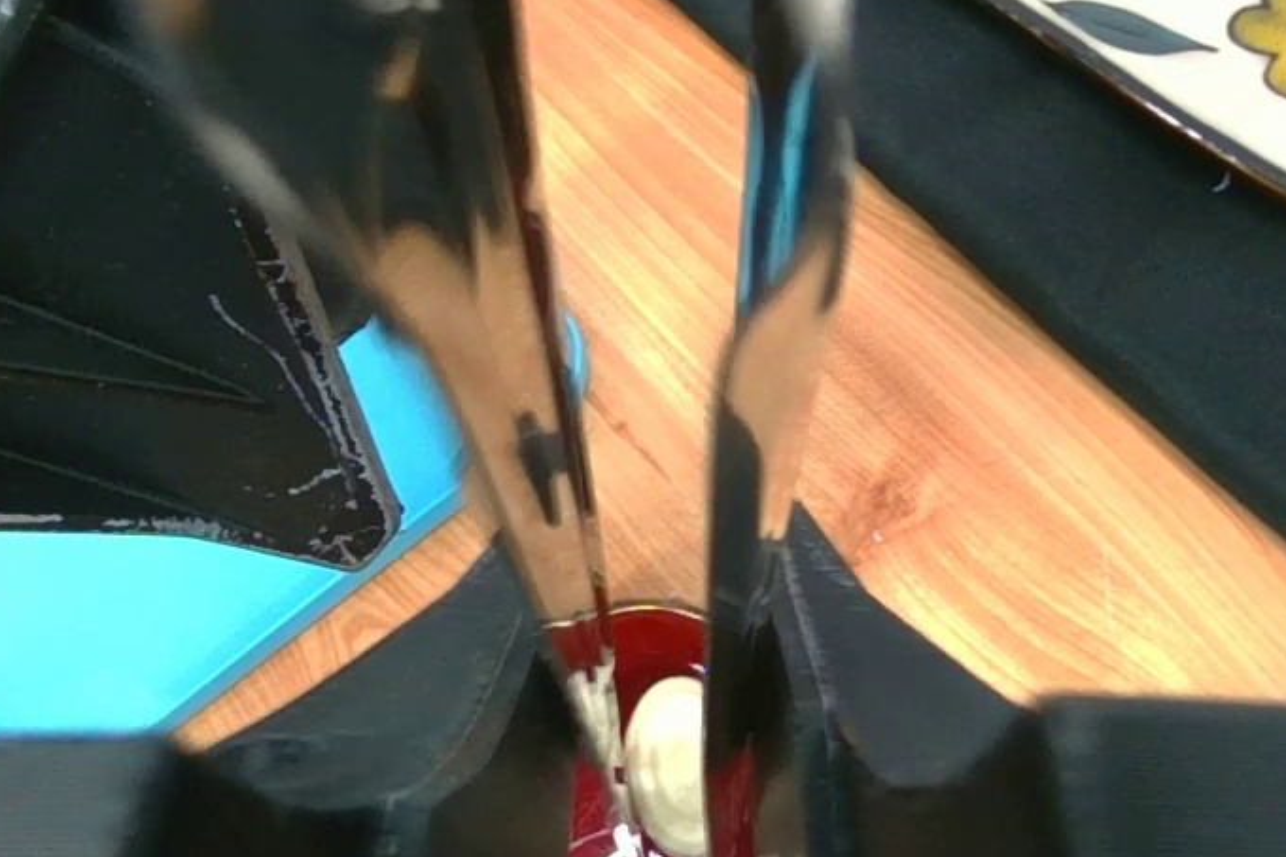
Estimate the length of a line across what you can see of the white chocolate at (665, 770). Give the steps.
Physical size ≈ 3.7 cm
Edges: (662, 680), (669, 856)
Size in pixels = sqrt((669 - 662)^2 + (856 - 680)^2) = 176 px
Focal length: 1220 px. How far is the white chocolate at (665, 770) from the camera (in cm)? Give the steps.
Distance = focal length * physical size / size in pixels = 1220 * 3.7 / 176 = 25.6 cm
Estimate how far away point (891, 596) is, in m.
0.287
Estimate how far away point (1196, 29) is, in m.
0.328
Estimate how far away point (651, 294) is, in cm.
33.1
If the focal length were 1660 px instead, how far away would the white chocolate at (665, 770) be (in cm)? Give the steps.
Distance = focal length * physical size / size in pixels = 1660 * 3.7 / 176 = 34.9 cm
